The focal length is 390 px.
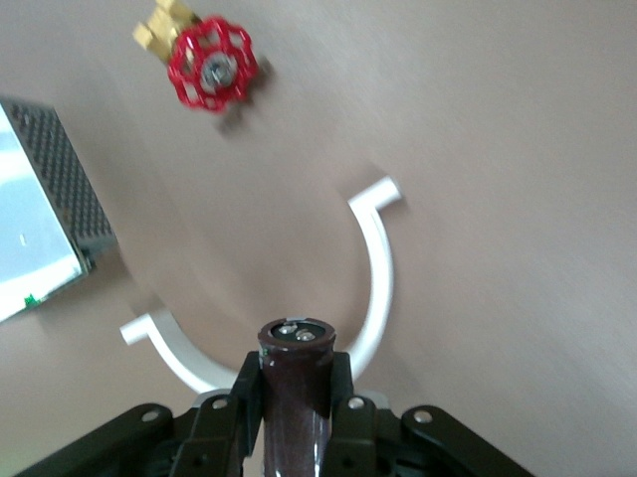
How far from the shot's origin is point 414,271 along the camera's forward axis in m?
0.22

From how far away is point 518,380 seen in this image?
216 mm

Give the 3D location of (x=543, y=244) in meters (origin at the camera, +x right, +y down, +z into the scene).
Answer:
(0.119, 0.001, 0.205)

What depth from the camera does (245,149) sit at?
23.9 centimetres

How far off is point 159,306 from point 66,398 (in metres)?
0.12

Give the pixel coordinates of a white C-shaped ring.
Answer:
[378, 269]

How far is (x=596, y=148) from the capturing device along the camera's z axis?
0.19 metres

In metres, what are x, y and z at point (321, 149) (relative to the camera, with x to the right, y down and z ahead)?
(0.000, -0.055, 0.228)

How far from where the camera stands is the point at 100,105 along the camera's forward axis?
26.1 cm

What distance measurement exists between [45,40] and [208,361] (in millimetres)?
249

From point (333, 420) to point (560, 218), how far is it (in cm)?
16.4

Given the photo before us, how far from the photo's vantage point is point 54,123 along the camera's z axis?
267mm

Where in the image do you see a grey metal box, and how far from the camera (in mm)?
[50, 230], 237 mm

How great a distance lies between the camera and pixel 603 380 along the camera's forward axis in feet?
0.68

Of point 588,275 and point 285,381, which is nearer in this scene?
point 285,381

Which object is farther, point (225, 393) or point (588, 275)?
point (588, 275)

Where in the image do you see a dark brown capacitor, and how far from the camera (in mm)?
(297, 393), 135 mm

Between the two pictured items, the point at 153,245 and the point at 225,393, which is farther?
the point at 153,245

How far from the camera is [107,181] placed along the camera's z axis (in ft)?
0.88

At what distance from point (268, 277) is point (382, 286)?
3.08 inches
